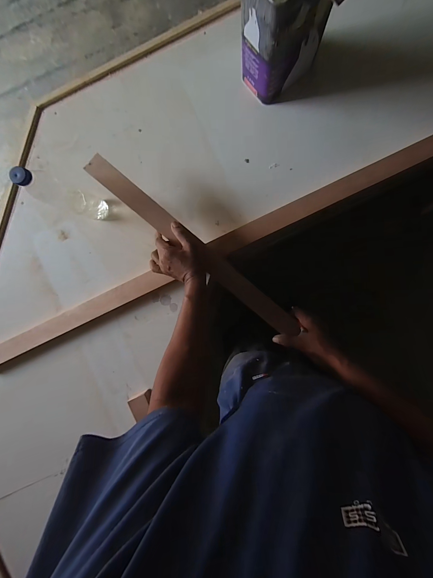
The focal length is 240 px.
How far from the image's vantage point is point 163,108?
2.012 ft

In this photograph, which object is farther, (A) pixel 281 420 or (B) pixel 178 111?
(B) pixel 178 111

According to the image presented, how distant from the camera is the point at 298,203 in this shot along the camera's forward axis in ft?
1.82

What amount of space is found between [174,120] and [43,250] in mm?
487

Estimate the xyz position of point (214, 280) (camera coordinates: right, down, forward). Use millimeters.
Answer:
(1, -25, 597)

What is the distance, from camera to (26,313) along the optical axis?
704 mm

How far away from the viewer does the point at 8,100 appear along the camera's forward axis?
1.54 m

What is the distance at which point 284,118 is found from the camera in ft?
2.15

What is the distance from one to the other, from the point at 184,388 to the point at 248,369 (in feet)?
0.68

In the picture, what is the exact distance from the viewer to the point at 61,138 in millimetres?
648

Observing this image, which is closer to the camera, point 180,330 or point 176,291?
point 180,330

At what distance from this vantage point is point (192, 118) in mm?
600

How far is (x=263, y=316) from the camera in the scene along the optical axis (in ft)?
1.90

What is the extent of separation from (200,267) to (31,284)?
0.49 meters

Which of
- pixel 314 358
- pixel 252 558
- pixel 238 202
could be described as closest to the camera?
pixel 252 558

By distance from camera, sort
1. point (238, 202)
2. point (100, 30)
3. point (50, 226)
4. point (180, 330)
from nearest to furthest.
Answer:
point (180, 330) < point (238, 202) < point (50, 226) < point (100, 30)

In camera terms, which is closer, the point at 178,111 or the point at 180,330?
the point at 180,330

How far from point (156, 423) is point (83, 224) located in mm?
535

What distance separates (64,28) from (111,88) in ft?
4.89

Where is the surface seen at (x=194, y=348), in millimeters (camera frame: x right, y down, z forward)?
(-33, 99, 437)

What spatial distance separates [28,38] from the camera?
147.4 cm

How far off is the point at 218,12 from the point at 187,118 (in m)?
0.28

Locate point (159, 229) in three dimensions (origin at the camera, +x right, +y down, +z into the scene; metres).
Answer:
(-0.121, -0.135, 0.539)
